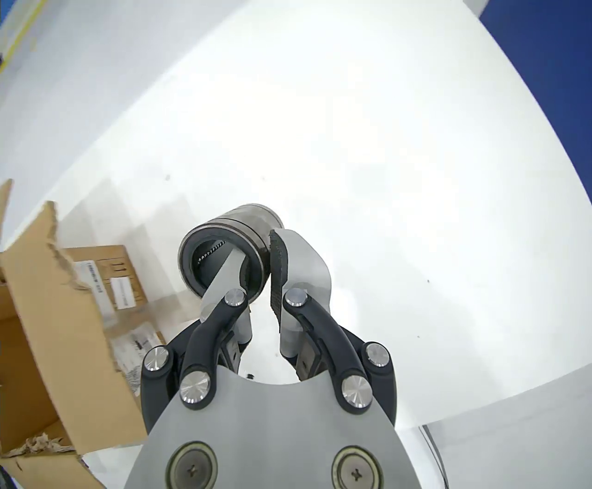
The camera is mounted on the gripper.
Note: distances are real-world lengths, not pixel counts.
The estimated distance from point (x=111, y=76) to point (x=348, y=131) is 42 centimetres.
distance from point (x=457, y=133) to point (x=124, y=329) is roughly 49 centimetres
The distance from the camera to point (x=473, y=360) is 23 centimetres.
Point (x=348, y=131) has a depth from the camera of 26 centimetres.
Given point (x=111, y=76) and point (x=457, y=133), the farther one from the lens is point (x=111, y=76).
